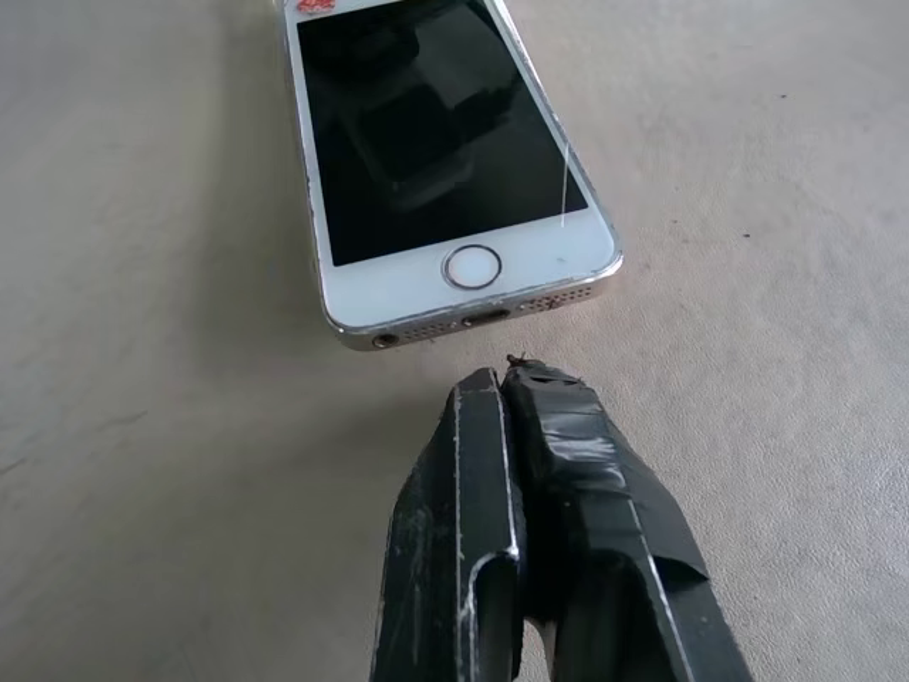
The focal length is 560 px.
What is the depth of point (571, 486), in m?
0.06
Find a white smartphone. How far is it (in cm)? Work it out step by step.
Pixel: (459, 219)
Endpoints: (306, 178), (567, 143)
Size in pixels = √((567 − 306)² + (178 − 143)²) = 263 px
Physical size ≈ 5.9 cm
Distance = focal length × physical size / size in pixels = 560 × 5.9 / 263 = 12.6 cm
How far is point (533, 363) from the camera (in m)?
0.11
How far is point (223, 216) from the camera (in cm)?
13.6
